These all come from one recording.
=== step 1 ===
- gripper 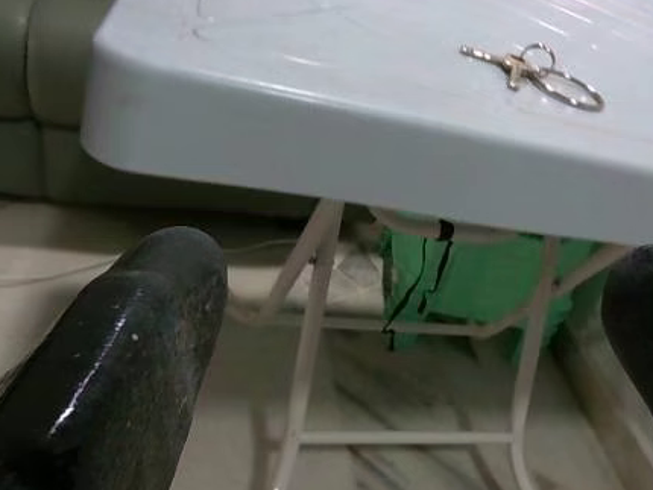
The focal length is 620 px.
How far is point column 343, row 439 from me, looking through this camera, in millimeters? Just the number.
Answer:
919
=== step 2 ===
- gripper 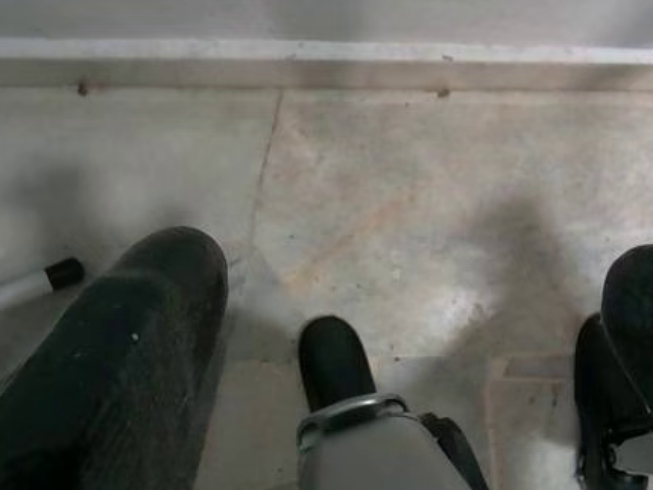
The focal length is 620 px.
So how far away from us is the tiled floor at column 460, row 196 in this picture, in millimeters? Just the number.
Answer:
656
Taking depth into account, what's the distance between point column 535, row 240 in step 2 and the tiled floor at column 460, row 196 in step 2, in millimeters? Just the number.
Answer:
94
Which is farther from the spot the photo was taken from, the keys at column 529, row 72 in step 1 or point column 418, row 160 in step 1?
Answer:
keys at column 529, row 72 in step 1
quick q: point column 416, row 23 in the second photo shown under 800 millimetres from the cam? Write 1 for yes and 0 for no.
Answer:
1
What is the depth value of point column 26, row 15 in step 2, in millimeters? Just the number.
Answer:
530
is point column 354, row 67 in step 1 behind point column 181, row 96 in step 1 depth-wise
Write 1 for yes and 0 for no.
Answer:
1
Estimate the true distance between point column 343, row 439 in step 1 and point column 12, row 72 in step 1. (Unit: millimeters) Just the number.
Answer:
742
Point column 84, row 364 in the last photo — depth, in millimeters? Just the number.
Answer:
64
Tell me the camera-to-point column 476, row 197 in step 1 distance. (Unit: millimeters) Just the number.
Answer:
252
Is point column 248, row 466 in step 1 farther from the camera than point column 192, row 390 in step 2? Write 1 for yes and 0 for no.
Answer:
1
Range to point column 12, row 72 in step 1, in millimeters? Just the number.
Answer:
950
